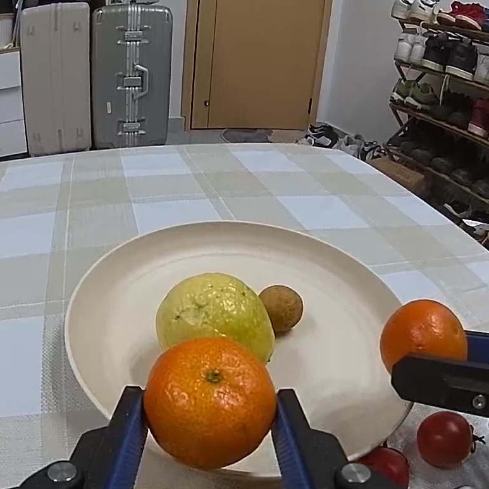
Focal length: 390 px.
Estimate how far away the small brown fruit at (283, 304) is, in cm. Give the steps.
Actual size ≈ 3.1 cm
Edge pixels: (274, 284), (293, 327)
Size in pixels = √((293 - 274)² + (327 - 284)²) = 47 px
Depth = focal length × actual size / size in pixels = 390 × 3.1 / 47 = 25.7 cm
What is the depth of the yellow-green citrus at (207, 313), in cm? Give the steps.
Actual size ≈ 6.0 cm
Edge pixels: (158, 307), (270, 321)
Size in pixels = √((270 - 158)² + (321 - 307)²) = 113 px
Depth = focal length × actual size / size in pixels = 390 × 6.0 / 113 = 20.7 cm
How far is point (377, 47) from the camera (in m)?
1.987
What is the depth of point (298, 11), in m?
2.094
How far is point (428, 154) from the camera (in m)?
1.657
